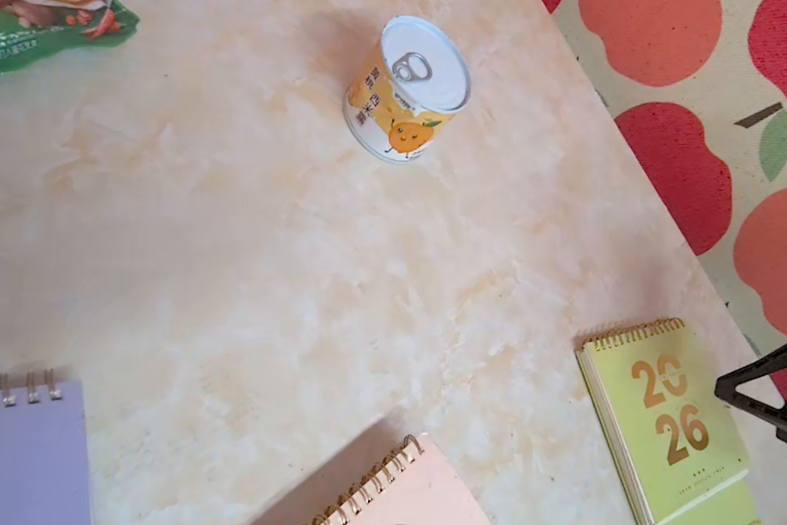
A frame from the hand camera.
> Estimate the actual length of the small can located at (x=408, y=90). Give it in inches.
3.7in
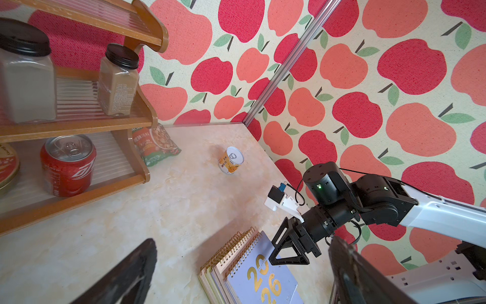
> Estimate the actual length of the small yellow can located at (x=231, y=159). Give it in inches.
3.6in
